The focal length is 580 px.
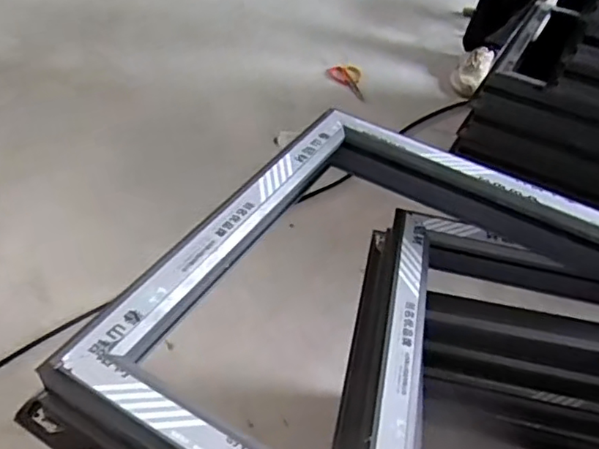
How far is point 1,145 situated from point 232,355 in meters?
0.856

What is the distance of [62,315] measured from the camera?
1.094m

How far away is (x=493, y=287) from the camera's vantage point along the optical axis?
0.775 m

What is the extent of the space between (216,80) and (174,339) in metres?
0.912

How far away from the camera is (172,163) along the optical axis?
5.102 ft

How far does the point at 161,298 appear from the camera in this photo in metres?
0.520

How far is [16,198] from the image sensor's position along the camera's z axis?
1247 mm

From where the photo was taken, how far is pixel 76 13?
1.805 meters

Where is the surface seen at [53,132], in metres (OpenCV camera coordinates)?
(-0.626, -0.234, 1.486)

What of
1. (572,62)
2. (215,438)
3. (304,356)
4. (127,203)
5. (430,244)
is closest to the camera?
(215,438)

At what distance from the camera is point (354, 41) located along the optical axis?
74.88 inches

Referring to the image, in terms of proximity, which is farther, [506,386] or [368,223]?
[368,223]

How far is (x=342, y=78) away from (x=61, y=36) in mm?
840

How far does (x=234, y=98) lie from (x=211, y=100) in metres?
0.064

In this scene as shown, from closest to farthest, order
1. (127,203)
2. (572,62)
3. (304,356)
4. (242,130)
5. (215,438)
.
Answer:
(215,438)
(304,356)
(572,62)
(127,203)
(242,130)

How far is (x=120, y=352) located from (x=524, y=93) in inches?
40.08

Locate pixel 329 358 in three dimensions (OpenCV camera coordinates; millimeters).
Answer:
(49, 222, 962)

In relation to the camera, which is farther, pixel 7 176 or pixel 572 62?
pixel 7 176

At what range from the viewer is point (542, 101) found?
1.195 m

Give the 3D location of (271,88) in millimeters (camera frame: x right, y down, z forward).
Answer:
(-82, -394, 1691)

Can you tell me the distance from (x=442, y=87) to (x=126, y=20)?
99.2 cm

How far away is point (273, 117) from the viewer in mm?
1657

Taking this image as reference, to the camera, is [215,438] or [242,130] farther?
[242,130]
